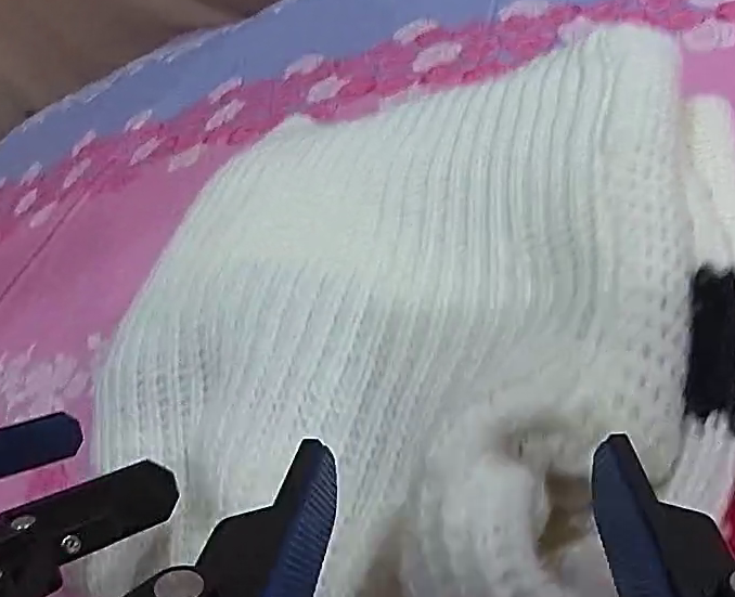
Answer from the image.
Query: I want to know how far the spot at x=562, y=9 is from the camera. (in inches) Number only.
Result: 17.0
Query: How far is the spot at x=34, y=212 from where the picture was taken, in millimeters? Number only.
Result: 630
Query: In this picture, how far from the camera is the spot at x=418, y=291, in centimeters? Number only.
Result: 20.8
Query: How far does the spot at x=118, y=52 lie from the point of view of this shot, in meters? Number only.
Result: 0.914
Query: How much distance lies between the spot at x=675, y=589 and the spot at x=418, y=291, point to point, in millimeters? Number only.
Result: 142
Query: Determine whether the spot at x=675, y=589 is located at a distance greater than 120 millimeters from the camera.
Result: No.
